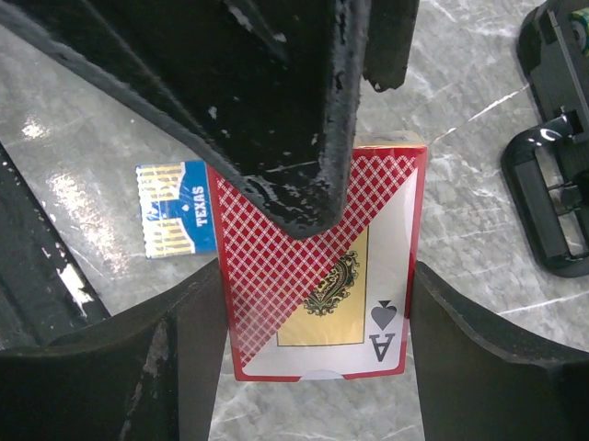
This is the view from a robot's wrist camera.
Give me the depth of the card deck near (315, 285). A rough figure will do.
It's 13 centimetres away.
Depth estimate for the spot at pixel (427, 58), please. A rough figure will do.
Approximately 34 centimetres.
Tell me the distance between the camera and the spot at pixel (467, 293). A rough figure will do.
Approximately 34 centimetres.
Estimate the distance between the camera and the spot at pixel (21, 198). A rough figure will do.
29 centimetres.
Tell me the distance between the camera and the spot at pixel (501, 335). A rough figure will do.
The depth is 7 centimetres.
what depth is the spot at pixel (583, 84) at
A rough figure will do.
Estimated at 31 centimetres.
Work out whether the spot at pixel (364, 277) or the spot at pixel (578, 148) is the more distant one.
Probably the spot at pixel (578, 148).
